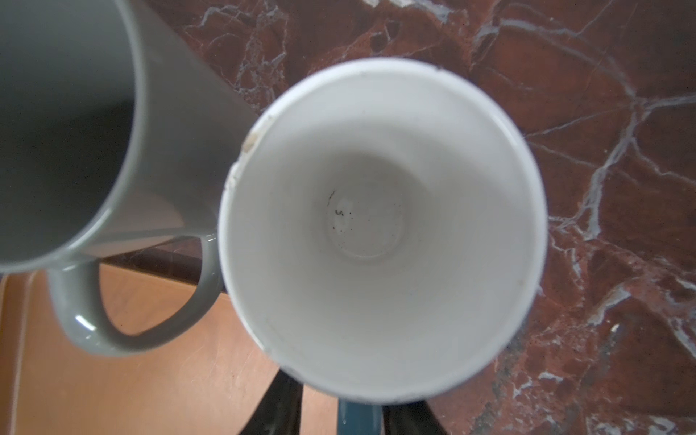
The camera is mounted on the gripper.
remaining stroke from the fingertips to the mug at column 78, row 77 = 1.7 inches.
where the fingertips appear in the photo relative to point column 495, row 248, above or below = Below.
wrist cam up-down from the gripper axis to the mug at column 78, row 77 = 3.6 inches up.
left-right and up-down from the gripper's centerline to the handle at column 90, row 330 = 3.0 inches left and 1.0 inches up.
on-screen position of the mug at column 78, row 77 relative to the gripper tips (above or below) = Above.
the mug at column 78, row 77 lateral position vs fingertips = 3.8 inches left.
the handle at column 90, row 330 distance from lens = 2.9 inches.
